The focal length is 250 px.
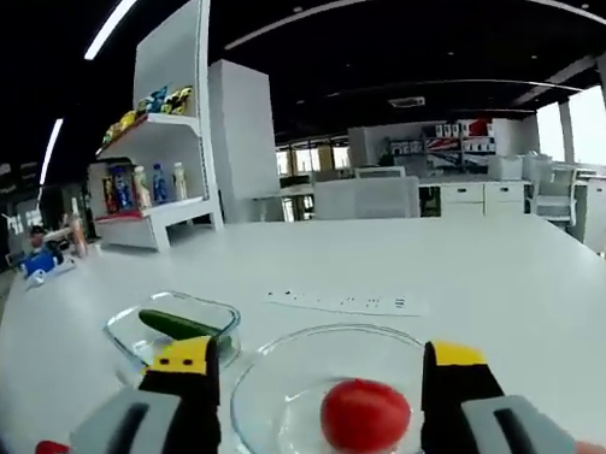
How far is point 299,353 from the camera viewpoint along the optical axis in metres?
0.245

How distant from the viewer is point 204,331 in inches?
11.36

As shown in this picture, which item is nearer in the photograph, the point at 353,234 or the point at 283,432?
the point at 283,432

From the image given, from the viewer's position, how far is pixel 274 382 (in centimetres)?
23.7

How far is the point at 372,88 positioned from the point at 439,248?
5035mm

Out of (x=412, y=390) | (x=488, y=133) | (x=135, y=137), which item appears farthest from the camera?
(x=488, y=133)

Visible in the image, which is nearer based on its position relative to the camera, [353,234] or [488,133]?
[353,234]

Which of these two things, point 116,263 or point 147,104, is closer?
point 116,263

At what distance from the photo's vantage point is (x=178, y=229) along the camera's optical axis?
4.316 feet

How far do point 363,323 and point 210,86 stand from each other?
3.275 m

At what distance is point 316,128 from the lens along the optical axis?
637.9cm

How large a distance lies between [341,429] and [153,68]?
1.763 metres

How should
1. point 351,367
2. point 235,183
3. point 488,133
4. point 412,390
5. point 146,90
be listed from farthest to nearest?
1. point 488,133
2. point 235,183
3. point 146,90
4. point 351,367
5. point 412,390

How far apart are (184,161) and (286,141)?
5532 mm

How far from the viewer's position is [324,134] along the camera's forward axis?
6.387 m

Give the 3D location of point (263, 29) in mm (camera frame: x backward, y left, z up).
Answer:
(-2251, 512, 2264)

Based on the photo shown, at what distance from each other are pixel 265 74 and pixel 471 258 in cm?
427.0

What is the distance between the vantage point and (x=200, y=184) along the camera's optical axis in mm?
1104

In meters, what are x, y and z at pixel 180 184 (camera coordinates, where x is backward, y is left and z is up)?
(-1.073, 0.574, 0.191)

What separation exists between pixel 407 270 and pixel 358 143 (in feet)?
21.734

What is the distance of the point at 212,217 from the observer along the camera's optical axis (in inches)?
45.13

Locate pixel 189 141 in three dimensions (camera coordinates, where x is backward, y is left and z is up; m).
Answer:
(-1.069, 0.541, 0.398)

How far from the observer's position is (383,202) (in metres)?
0.958
